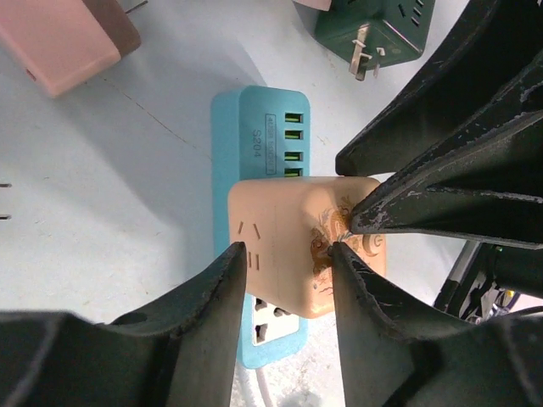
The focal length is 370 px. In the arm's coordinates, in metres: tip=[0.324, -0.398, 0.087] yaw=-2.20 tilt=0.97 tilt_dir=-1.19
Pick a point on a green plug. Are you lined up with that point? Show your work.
Green plug: pixel (372, 31)
Going straight down, the gripper lands at: (287, 247)
Error right in the image ≈ 0.090 m
Error up in the image ≈ 0.113 m
Image right, in the arm's axes = (cos(yaw), sin(yaw)) = (cos(-2.20), sin(-2.20)) = (-0.589, -0.808)
Image up, in the arm's axes = (-sin(yaw), cos(yaw)) = (0.808, -0.589)
Move = error right * image right + error up * image up = 0.090 * (-0.589, -0.808) + 0.113 * (0.808, -0.589) = (0.038, -0.139) m
New position = tip + move = (0.324, -0.398) + (0.038, -0.139) = (0.362, -0.537) m
Distance to move = sqrt(0.038^2 + (-0.139)^2) = 0.144 m
Lined up (within 0.02 m)? 0.144 >= 0.02, so no
